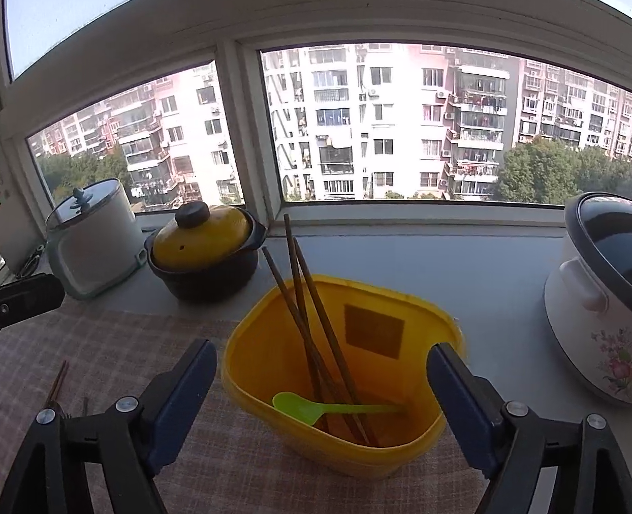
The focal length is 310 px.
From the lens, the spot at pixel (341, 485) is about 222mm away.
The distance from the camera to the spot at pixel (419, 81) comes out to 409mm.
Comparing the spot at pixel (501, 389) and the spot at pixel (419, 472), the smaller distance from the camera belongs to the spot at pixel (419, 472).
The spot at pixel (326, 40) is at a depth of 370mm.
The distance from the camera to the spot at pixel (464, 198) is 526mm.
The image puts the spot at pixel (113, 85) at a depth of 412mm.
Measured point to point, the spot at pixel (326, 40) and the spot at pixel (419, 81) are 155mm apart.
